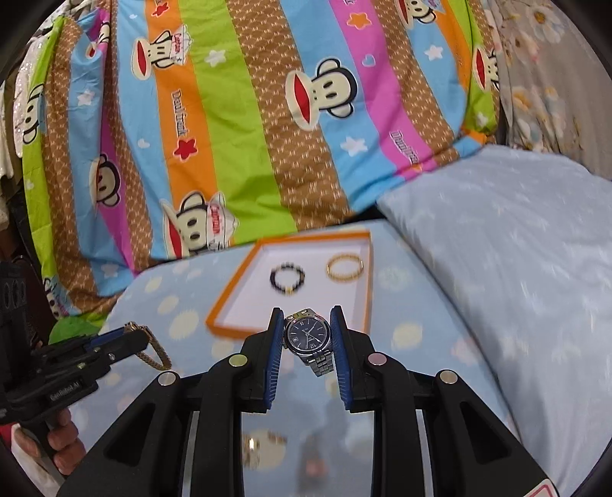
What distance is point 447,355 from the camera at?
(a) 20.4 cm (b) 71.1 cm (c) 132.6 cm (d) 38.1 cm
a
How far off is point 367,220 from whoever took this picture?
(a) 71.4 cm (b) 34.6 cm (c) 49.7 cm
c
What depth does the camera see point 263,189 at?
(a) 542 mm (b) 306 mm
a
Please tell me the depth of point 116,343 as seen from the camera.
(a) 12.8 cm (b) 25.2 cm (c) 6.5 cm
a
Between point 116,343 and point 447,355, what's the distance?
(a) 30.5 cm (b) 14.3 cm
a
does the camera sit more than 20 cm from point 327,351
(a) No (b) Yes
a
